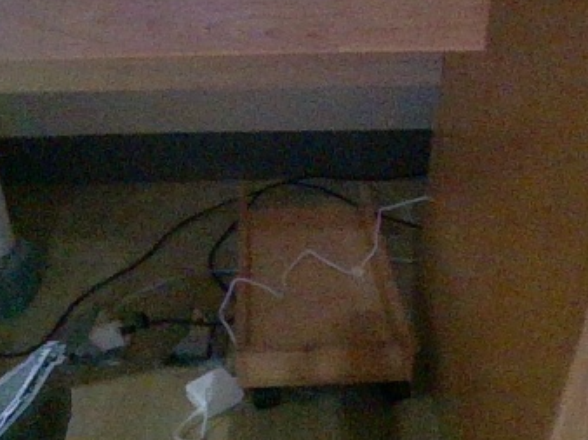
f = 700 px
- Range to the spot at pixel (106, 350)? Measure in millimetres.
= 1024
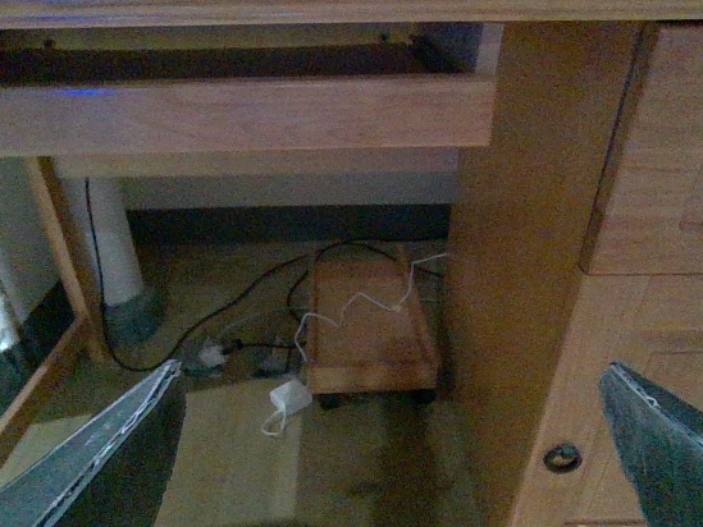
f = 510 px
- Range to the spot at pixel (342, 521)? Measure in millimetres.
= 788
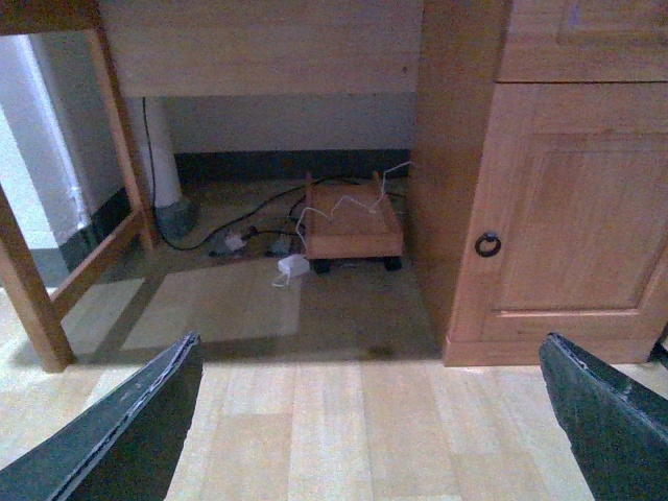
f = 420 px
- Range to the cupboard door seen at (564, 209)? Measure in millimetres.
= 665
